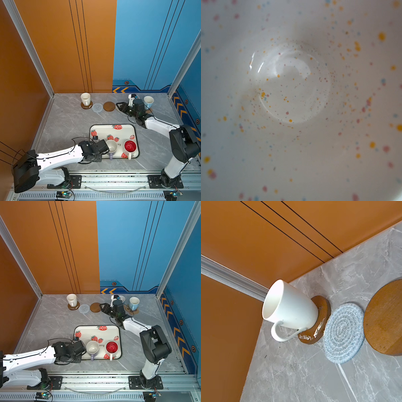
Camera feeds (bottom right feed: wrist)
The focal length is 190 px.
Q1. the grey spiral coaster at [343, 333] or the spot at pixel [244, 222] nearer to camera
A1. the grey spiral coaster at [343, 333]

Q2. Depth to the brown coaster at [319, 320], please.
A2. 0.410m

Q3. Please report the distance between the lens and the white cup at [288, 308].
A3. 0.369m

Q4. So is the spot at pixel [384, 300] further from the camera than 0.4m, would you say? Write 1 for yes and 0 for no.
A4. 0

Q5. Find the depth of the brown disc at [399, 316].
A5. 0.258m

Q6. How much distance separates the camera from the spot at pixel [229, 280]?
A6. 0.737m

